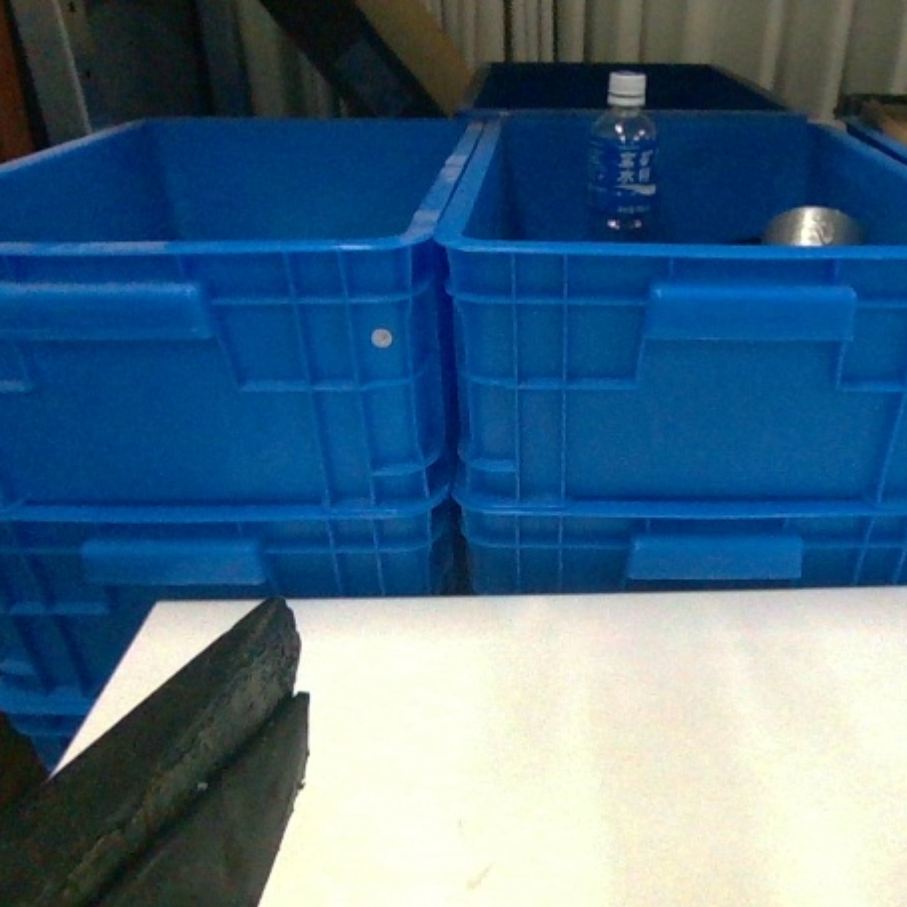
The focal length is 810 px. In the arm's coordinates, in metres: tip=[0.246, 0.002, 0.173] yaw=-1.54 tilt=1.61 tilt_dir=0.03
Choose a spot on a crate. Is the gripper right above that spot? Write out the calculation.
Crate: pixel (684, 366)
Going straight down, the gripper lands: below the image
Offset right in the image: about 0.056 m
Offset up in the image: about 0.324 m
Image right, in the arm's axes = (cos(yaw), sin(yaw)) = (cos(-1.54), sin(-1.54)) = (0.031, -1.000)
Image up, in the arm's axes = (-sin(yaw), cos(yaw)) = (1.000, 0.031)
Move = offset right * image right + offset up * image up = 0.056 * (0.031, -1.000) + 0.324 * (1.000, 0.031) = (0.326, -0.046) m
New position = tip + move = (0.246, 0.002) + (0.326, -0.046) = (0.572, -0.044) m
Distance to move = sqrt(0.326^2 + (-0.046)^2) = 0.329 m
Lined up (within 0.02 m)? 0.329 >= 0.02, so no
